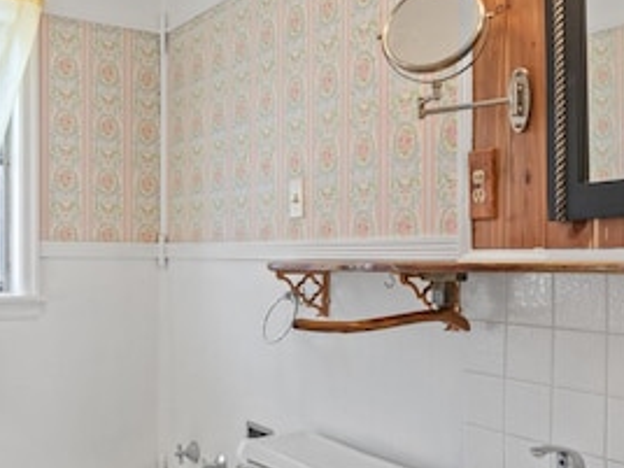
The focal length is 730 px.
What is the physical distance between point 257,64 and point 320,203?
58 centimetres

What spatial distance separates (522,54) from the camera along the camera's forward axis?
141cm

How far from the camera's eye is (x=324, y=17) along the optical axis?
83.0 inches

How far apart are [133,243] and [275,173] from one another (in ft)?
2.79

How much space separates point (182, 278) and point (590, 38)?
6.03 ft

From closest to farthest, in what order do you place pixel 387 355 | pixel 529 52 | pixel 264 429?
pixel 529 52 → pixel 387 355 → pixel 264 429

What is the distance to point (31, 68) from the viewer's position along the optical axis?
2.67 metres

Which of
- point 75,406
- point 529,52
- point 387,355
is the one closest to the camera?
point 529,52

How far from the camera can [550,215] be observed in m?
1.34

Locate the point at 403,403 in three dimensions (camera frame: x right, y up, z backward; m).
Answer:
(0.23, -0.42, -1.79)

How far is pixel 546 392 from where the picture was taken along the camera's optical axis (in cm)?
143

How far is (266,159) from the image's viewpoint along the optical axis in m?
2.34

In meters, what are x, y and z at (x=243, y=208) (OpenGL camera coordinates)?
(-0.23, 0.08, -2.45)

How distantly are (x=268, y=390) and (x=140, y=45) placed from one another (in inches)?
58.0

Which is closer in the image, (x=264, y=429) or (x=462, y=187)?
(x=462, y=187)

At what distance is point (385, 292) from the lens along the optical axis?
186 cm

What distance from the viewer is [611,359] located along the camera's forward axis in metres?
1.32

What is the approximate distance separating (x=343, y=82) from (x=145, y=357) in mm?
1428

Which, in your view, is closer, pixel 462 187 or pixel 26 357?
pixel 462 187

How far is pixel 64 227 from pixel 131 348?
20.8 inches

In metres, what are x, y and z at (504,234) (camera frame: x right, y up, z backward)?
(0.37, 0.00, -1.44)

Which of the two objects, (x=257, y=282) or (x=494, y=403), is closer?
(x=494, y=403)

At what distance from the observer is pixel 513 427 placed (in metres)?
1.48
